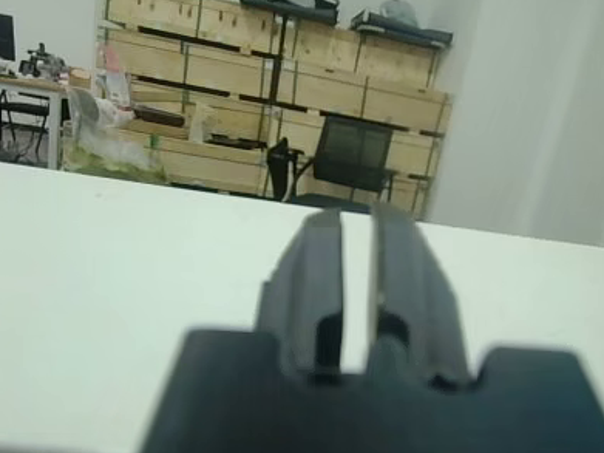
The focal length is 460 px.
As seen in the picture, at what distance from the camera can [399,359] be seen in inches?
2.40

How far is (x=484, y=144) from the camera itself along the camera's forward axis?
262.2 cm

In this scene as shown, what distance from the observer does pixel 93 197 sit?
55.2 cm

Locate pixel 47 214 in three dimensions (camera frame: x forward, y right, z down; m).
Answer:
(0.467, -0.243, -0.011)

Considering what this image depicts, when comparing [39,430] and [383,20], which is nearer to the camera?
[39,430]

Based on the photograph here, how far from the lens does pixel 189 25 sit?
2880 mm

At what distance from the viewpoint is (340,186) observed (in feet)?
8.971

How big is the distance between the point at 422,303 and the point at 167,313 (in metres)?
0.257

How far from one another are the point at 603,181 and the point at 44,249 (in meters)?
2.900

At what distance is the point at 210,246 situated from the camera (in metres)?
0.447

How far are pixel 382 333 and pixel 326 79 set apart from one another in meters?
2.954

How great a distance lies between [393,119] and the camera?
2.782 metres

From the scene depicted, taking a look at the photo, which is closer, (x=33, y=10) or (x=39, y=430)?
(x=39, y=430)

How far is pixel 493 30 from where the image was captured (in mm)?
2444

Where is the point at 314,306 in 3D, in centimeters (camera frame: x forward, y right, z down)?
(7.7, 0.2, 1.4)

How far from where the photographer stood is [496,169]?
263.8 cm

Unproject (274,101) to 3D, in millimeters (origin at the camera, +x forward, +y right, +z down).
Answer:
(2957, -169, -785)

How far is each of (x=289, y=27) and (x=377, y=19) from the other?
0.540 metres

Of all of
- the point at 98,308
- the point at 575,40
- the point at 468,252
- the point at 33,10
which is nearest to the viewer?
the point at 98,308

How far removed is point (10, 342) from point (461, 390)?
26.0cm

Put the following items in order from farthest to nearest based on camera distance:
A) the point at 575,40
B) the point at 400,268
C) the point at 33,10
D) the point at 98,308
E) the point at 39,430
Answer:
the point at 33,10
the point at 575,40
the point at 98,308
the point at 39,430
the point at 400,268

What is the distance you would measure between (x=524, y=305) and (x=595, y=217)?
2.625m
